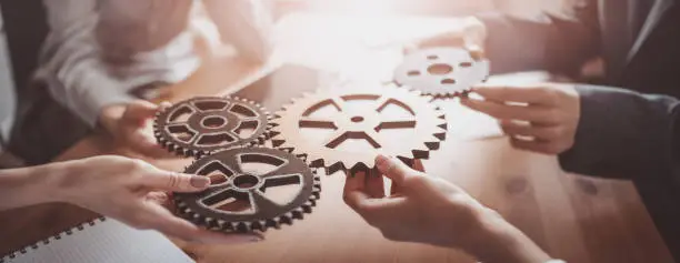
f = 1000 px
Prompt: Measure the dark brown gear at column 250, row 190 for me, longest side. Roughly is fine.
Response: 5 inches

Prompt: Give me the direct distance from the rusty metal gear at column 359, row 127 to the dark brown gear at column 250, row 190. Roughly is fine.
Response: 6 inches

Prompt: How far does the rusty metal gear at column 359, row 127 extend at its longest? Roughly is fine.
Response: 6 inches

